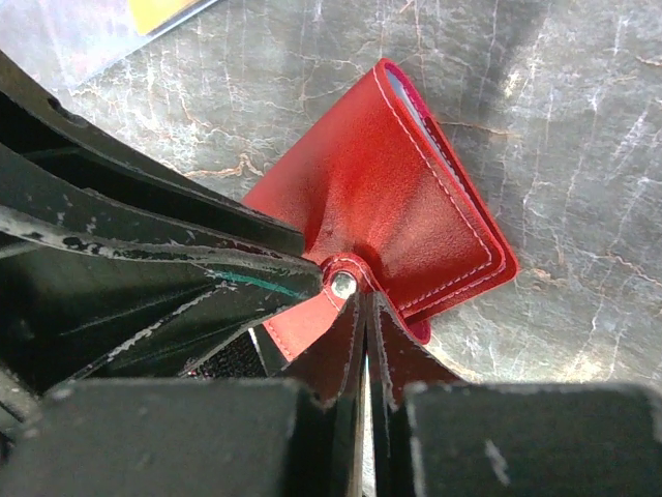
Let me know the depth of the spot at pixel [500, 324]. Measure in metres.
0.146 metres
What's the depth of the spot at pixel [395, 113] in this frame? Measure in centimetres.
13.1 centimetres
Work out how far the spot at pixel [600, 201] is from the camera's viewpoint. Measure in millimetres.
118 millimetres
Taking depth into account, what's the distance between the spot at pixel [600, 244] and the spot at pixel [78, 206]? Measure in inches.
5.1 inches
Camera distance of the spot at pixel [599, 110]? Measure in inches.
4.4 inches
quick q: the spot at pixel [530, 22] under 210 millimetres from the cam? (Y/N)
Y
